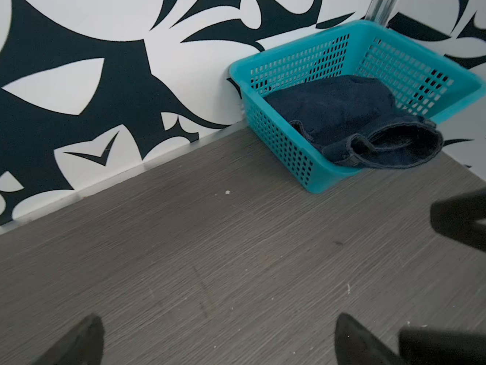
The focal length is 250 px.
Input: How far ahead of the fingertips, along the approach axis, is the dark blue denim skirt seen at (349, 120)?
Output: About 36.1 cm along the axis.
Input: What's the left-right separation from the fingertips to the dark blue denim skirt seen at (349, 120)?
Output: Estimate: 23.3 cm to the right.
